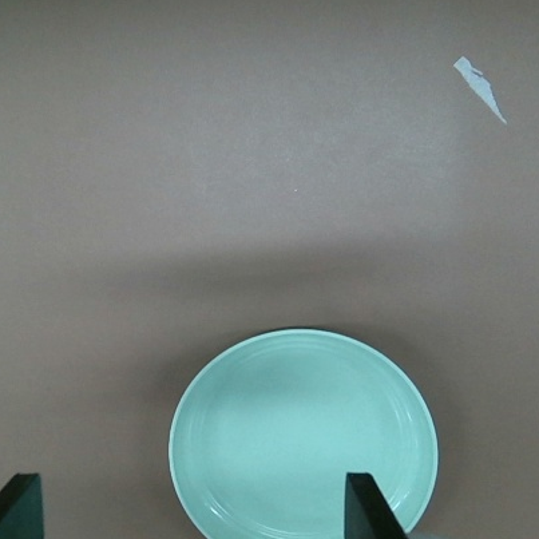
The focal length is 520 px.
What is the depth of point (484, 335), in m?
0.379
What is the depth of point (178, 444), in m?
0.396
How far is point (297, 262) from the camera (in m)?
0.385
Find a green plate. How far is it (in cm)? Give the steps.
Pixel: (293, 409)
Edge pixels: (193, 523), (408, 380)
Span in the image = √((408 - 193)² + (523 - 380)²) = 258 px
Actual span ≈ 19.7 cm
Distance = focal length · actual span / span in the image = 520 · 19.7 / 258 = 39.7 cm
